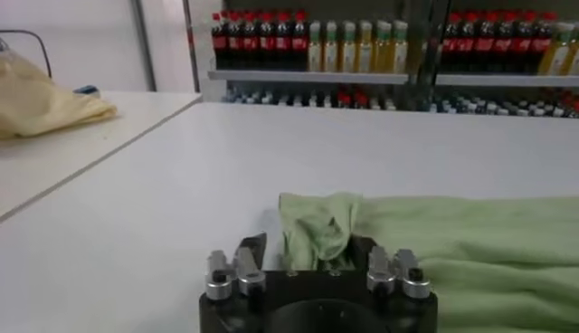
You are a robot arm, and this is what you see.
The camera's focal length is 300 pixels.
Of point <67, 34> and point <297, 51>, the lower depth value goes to point <297, 51>.
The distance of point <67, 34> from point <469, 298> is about 270.8cm.
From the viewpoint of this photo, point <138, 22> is 201.9cm away.
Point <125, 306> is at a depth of 18.9cm.
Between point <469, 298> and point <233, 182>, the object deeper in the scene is point <233, 182>.
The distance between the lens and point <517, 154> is 40.0cm.
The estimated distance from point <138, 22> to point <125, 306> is 232.8cm.
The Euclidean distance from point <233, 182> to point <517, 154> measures 37.7cm.
